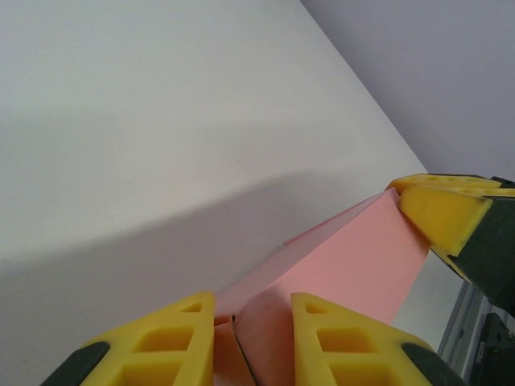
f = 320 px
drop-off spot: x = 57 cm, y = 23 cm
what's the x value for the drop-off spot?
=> 57 cm
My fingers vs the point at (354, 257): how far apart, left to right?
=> Should be 1.4 inches to the right.
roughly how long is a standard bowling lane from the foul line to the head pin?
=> it's about 18 meters, or 60 feet, from the foul line to the head pin.
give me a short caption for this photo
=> two yellow grippers working with a folded pink object on a white surface.
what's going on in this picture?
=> yellow gripper fingers are near a folded pink paper-like object on a white surface, with another yellow and black gripper touching its far end.
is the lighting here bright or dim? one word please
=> dim
